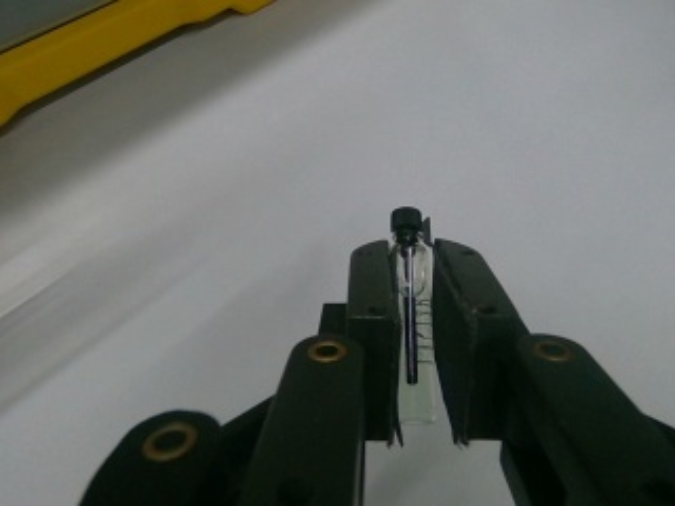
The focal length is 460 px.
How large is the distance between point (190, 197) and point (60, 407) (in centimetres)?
8.1

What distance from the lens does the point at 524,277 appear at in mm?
155

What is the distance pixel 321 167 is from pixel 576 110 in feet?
0.38

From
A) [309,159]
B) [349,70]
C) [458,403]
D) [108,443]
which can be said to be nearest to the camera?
[458,403]

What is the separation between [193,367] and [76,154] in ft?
0.34

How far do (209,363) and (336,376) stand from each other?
9.0 centimetres

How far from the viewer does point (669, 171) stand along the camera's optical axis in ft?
0.58

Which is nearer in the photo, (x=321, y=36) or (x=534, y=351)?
(x=534, y=351)

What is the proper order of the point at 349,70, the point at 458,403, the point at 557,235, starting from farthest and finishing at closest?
the point at 349,70
the point at 557,235
the point at 458,403

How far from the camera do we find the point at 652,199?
0.17 meters

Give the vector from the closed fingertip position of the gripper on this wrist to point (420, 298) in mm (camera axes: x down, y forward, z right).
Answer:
(2, -21, 1)

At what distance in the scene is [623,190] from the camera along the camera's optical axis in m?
0.17

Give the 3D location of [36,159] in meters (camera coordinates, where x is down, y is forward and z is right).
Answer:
(-0.037, 0.188, -0.120)

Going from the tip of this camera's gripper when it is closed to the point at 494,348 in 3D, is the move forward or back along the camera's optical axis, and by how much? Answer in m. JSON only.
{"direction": "back", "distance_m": 0.039}

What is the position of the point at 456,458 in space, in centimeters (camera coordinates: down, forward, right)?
(5.9, 12.9, 3.4)

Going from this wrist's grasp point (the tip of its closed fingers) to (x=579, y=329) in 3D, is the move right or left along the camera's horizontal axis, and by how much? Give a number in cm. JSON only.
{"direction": "right", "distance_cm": 6.3}

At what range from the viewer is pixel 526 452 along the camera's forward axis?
0.224 feet

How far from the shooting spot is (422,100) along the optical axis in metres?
0.20

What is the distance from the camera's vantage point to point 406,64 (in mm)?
210

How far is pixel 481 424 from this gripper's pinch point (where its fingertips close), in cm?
4.3

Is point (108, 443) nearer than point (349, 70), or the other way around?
point (108, 443)

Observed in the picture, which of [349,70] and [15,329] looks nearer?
[15,329]

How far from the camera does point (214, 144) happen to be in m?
0.19

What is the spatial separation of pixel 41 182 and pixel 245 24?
11.8cm

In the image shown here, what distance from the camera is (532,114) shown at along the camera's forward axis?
0.630 ft

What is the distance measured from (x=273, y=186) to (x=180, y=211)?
3.5 centimetres

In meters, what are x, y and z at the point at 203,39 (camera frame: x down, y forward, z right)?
(-0.102, 0.222, -0.064)
